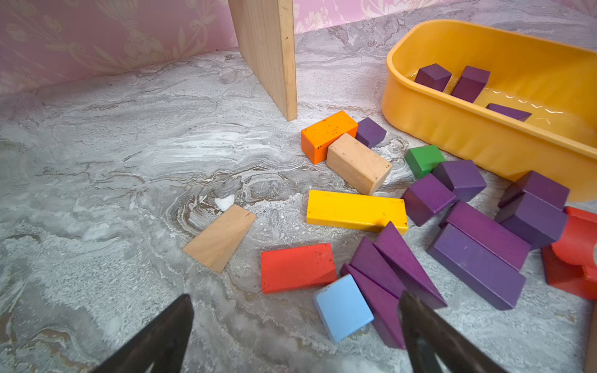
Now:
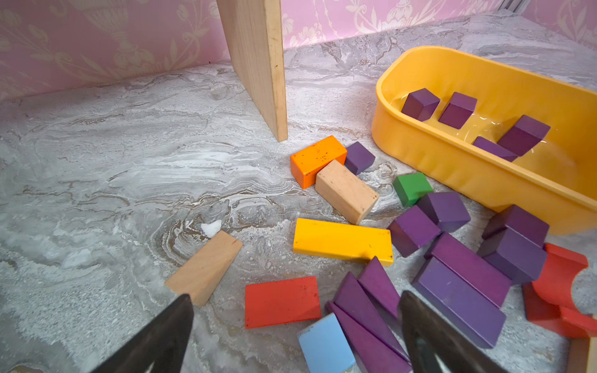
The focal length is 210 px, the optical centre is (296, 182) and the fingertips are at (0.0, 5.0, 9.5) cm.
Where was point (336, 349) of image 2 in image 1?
[353, 306]
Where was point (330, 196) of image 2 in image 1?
[342, 169]
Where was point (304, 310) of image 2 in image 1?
[320, 274]
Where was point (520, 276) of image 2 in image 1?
[540, 240]
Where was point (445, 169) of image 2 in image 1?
[459, 139]
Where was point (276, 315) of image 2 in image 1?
[292, 279]
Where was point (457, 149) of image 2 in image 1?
[472, 115]
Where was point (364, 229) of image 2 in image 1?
[378, 198]
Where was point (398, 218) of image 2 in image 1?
[412, 186]
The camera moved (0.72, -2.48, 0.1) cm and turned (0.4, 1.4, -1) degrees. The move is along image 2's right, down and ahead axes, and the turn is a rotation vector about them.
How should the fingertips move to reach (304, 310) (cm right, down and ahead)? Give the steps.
Same point in image 1: (320, 274)
Lens distortion: small
With the camera's turn undone = (320, 274) rotated by (-0.4, -1.4, 1) degrees = (313, 276)
Disparity in y = 276 − 310 = -34 px
Pixels from centre = 276 − 182 = 94 px
Depth = (focal length × move down − pixels from centre × move ahead) / disparity = (210 × (-2.48) − 94 × 0.1) / (-34) = (-520.8 − 9.4) / (-34) = -530.2 / (-34) = 15.6 cm
Right of the camera ≈ 0.6 cm
Down from the camera ≈ 8.9 cm
From the fingertips = (right, down, depth) − fingertips = (0.6, 8.9, 15.6) − (0.0, 5.0, 9.5) = (0.6, 3.9, 6.1) cm
Would the fingertips close on that exact spot? no
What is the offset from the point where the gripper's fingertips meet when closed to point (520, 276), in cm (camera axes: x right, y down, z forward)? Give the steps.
Same point in image 1: (540, 240)
Lens distortion: small
With the camera's turn undone = (540, 240) rotated by (-0.4, -1.4, 1) degrees = (528, 244)
Disparity in y = 244 − 276 = -32 px
Pixels from centre = 244 − 182 = 62 px
Depth = (focal length × move down − pixels from centre × move ahead) / disparity = (210 × (-2.48) − 62 × 0.1) / (-32) = (-520.8 − 6.2) / (-32) = -527 / (-32) = 16.5 cm
Right of the camera ≈ 17.7 cm
Down from the camera ≈ 6.9 cm
From the fingertips = (right, down, depth) − fingertips = (17.7, 6.9, 16.5) − (0.0, 5.0, 9.5) = (17.7, 1.9, 7.0) cm
Would the fingertips close on that exact spot? no
